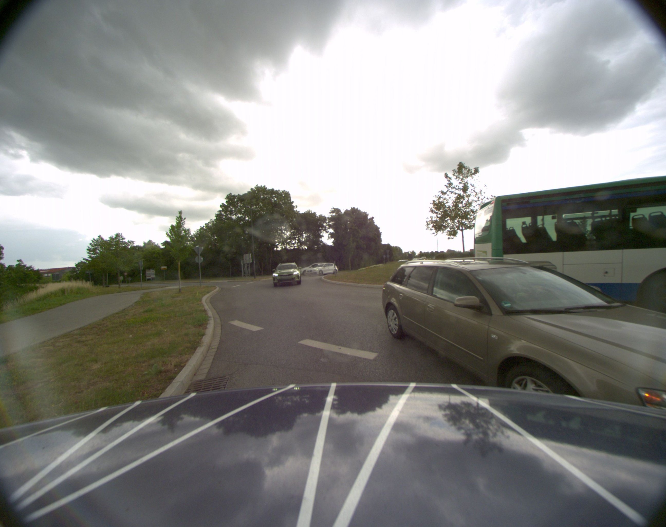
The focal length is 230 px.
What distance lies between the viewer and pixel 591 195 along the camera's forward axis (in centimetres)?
525

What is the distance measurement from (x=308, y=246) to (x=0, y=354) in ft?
156

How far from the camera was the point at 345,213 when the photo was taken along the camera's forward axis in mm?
54492

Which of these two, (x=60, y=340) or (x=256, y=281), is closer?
(x=60, y=340)

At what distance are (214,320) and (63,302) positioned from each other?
14.2 meters

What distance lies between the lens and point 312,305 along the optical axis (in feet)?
28.9

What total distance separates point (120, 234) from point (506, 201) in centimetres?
3445

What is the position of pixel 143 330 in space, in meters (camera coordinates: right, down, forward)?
(-5.08, 1.71, 6.22)

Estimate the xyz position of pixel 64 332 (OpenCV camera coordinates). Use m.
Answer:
(-7.58, 1.85, 6.58)

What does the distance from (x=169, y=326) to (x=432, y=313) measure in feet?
22.7

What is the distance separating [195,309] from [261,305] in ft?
7.76

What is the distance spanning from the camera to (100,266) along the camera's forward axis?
2883cm

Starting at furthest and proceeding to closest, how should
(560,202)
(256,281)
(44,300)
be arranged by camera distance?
(256,281)
(44,300)
(560,202)

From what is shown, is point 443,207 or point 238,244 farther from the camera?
point 238,244

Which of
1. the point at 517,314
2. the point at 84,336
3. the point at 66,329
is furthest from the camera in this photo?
the point at 66,329

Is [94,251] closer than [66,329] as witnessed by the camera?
No

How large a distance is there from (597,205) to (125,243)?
35.9m

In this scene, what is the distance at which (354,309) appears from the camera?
7622 millimetres

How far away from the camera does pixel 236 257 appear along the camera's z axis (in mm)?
46211

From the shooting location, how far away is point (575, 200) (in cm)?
539

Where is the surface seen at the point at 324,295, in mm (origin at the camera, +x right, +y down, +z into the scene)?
(-484, 1364, 11071)

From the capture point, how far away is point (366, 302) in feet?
28.3

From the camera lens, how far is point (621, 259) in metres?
5.11
